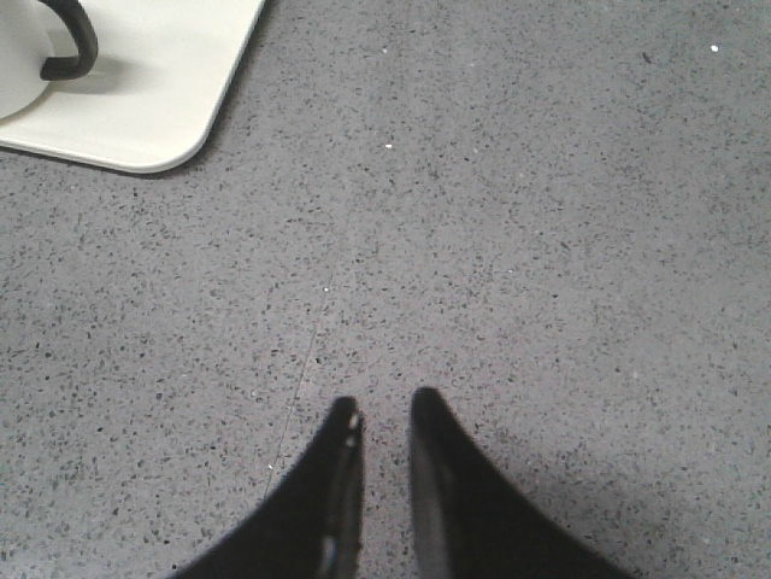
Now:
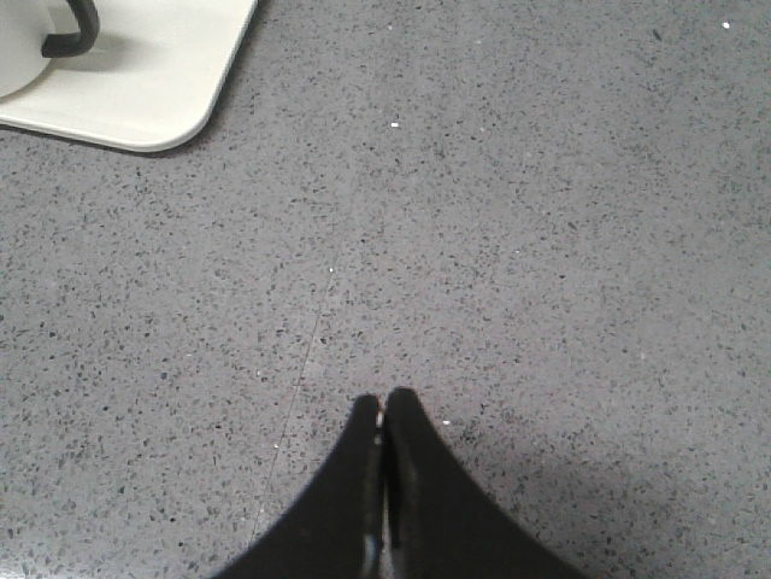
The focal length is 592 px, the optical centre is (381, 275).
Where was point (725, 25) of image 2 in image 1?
[714, 48]
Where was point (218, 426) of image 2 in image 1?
[213, 447]
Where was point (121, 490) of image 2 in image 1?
[114, 512]
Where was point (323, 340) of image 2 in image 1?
[318, 360]
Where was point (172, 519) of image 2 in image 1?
[166, 541]
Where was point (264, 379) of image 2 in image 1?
[259, 399]
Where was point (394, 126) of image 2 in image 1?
[389, 147]
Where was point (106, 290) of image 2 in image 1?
[102, 310]
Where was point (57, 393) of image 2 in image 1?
[51, 414]
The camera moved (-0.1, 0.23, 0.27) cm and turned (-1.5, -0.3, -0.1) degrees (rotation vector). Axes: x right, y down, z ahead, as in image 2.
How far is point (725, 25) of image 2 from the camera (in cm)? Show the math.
Match in image 1: (714, 48)
Lens distortion: small
With the camera's turn undone = (714, 48) rotated by (1.5, 0.3, 0.1) degrees = (722, 30)
Shift in y = 30 - 25 = 5 px, too small to triangulate
Estimated depth ≈ 41.4 cm
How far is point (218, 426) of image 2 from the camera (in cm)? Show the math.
Match in image 1: (213, 447)
Lens distortion: small
With the camera's turn undone = (213, 447) rotated by (1.5, 0.3, 0.1) degrees = (217, 430)
Shift in y = 430 - 426 = 4 px, too small to triangulate
Estimated depth ≈ 26.9 cm
